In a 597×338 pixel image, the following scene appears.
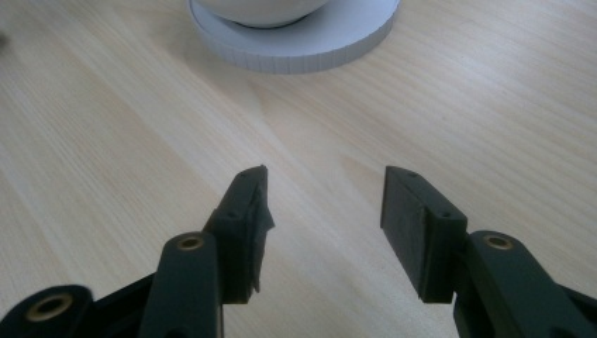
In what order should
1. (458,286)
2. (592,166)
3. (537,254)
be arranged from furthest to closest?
(592,166) > (537,254) > (458,286)

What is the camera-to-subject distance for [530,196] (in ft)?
0.515

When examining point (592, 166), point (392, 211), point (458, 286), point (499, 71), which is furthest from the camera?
point (499, 71)

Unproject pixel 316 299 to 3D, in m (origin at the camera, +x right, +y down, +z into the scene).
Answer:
(0.008, 0.060, 0.141)

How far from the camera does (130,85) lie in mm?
214

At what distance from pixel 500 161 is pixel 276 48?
5.96 inches

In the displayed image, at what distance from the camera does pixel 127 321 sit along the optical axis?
6.1 cm

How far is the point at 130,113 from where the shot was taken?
202 mm

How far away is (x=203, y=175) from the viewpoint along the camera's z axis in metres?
0.176

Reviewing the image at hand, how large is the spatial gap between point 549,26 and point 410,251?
24.2cm

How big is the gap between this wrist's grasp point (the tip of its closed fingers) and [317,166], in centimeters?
6.2

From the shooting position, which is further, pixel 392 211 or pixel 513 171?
pixel 513 171

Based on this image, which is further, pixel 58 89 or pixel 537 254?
pixel 58 89

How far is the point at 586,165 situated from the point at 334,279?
0.149 metres

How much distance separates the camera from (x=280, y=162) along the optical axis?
0.579 ft

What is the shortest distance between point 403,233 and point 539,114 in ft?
0.515

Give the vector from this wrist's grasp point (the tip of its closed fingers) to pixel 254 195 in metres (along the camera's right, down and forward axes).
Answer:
(-0.021, 0.001, -0.026)

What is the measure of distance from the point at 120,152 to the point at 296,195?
113 mm

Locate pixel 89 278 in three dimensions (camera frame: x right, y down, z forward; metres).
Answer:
(-0.104, 0.054, 0.152)

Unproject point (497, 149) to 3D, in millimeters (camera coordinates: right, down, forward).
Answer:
(113, -11, 172)

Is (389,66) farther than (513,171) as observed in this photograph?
Yes

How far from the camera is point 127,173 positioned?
17.9cm

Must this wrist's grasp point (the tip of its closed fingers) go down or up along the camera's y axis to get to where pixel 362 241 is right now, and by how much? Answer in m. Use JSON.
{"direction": "down", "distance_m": 0.029}

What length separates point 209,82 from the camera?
0.211m

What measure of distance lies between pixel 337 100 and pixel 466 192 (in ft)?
0.301

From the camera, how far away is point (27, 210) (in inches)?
6.76

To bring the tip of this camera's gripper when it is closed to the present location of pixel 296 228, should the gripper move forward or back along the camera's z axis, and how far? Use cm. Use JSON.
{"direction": "forward", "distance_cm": 4.5}
